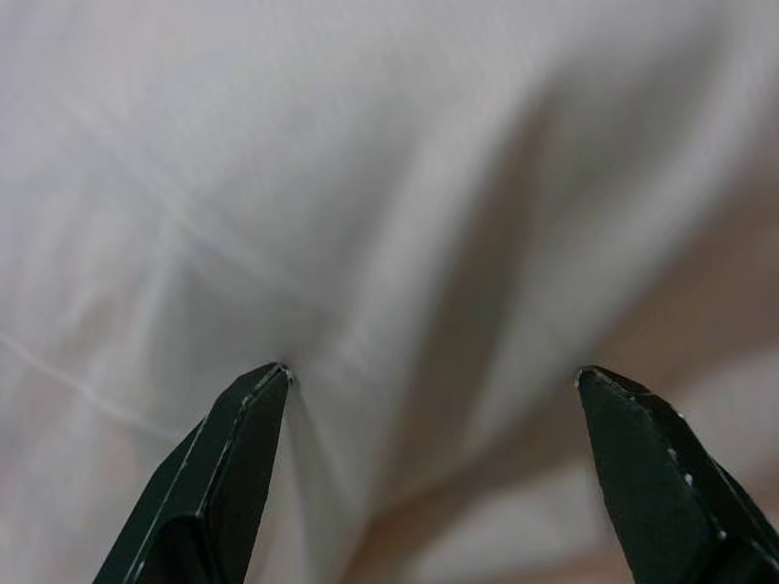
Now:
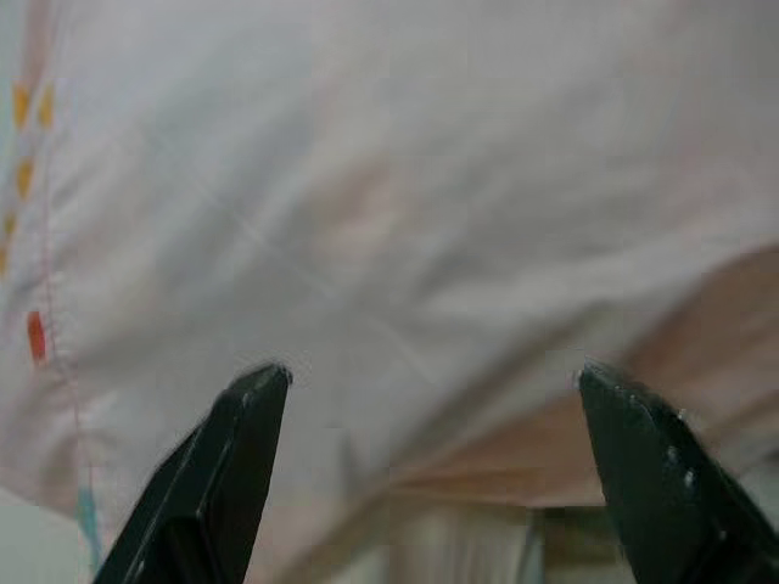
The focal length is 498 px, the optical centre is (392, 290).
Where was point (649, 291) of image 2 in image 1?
hidden
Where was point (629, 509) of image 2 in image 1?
on the gripper
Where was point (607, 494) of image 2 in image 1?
on the gripper
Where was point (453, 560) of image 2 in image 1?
out of view
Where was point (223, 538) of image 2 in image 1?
on the gripper
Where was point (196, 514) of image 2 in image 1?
on the gripper
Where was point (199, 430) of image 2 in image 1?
on the gripper
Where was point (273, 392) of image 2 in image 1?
on the gripper
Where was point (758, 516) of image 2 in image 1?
on the gripper
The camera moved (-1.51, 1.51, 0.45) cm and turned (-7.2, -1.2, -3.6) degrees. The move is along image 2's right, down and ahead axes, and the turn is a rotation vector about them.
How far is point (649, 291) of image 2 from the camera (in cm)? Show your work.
Match in image 1: hidden, so can't triangulate
Depth: about 16.1 cm
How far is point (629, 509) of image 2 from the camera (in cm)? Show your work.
Match in image 1: it moves with the camera, so can't triangulate
Depth: about 8.7 cm
